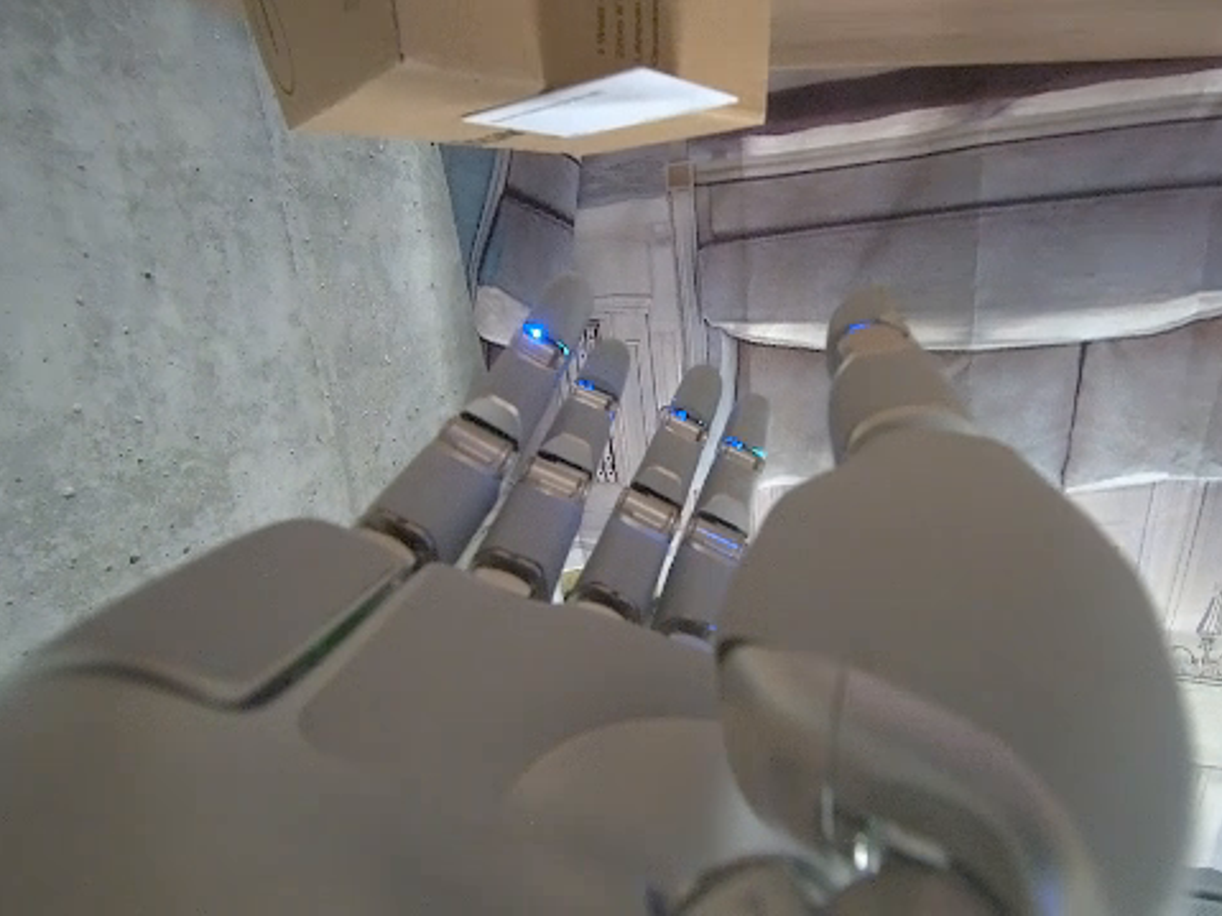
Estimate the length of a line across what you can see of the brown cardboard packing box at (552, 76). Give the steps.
Physical size ≈ 20.3 cm
Endpoints: (269, 76), (769, 76)
Size in the image = 769 − 269 = 500 px
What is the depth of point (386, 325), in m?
0.587
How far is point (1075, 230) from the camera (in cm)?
51.8
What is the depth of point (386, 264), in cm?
58.1
